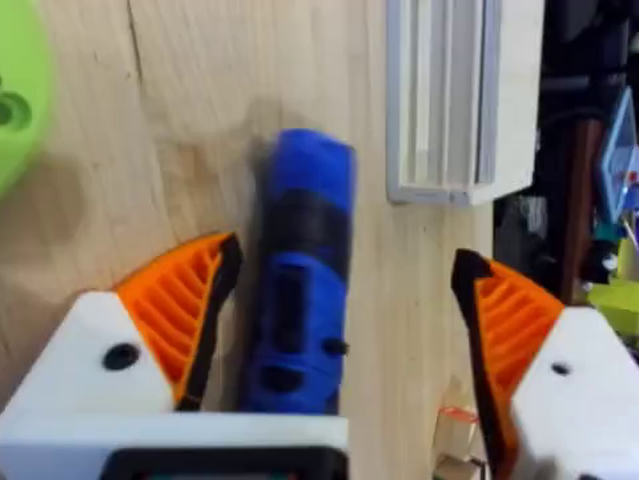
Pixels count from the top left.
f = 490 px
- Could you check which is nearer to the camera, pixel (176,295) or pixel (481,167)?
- Pixel (176,295)
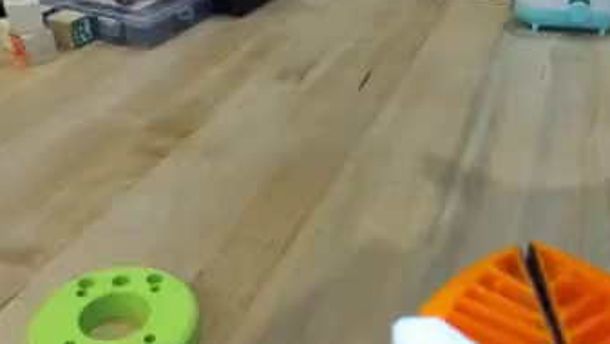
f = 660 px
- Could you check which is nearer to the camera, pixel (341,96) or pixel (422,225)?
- Pixel (422,225)
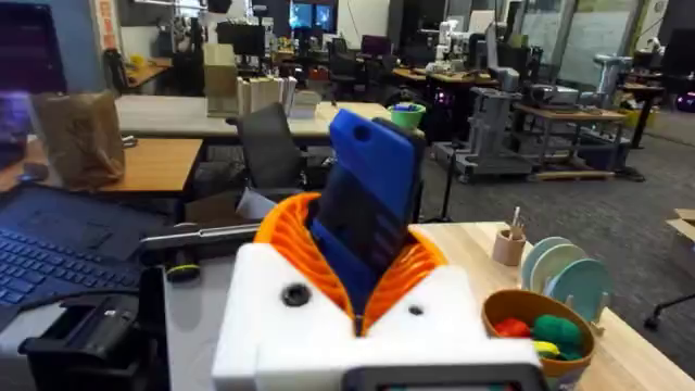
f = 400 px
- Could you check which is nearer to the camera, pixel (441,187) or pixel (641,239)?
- Pixel (641,239)
